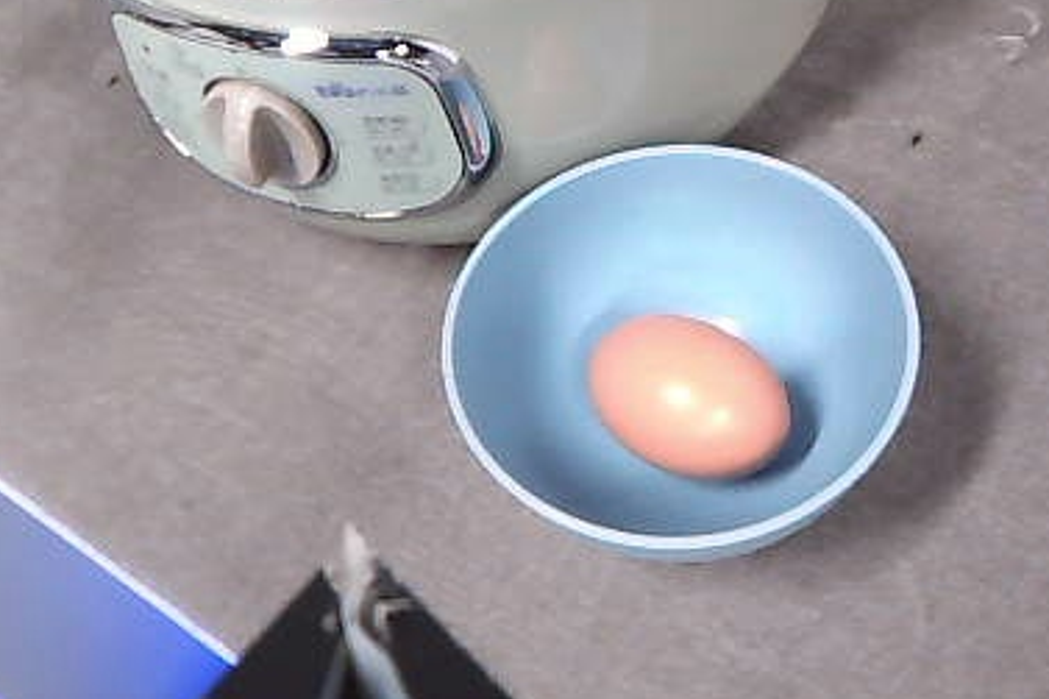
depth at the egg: 33.9 cm
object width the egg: 5.5 cm
